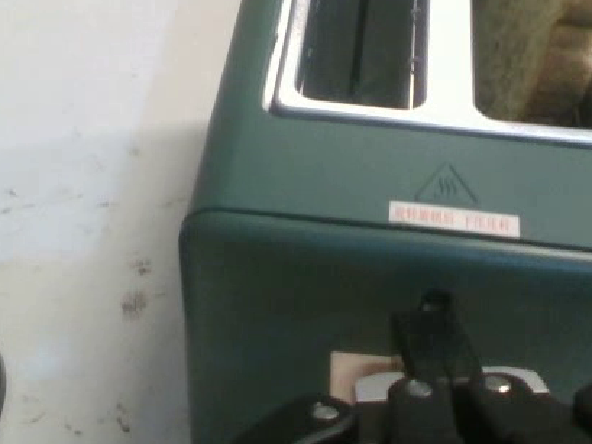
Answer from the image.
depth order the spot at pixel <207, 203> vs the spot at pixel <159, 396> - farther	the spot at pixel <159, 396>
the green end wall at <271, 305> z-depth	21.9 centimeters
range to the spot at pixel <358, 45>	37.0 centimeters
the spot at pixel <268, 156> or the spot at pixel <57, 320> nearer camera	the spot at pixel <268, 156>
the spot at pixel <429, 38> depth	24.8 centimeters
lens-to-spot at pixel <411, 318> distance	17.6 centimeters
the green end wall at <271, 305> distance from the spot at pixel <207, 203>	3.2 centimeters
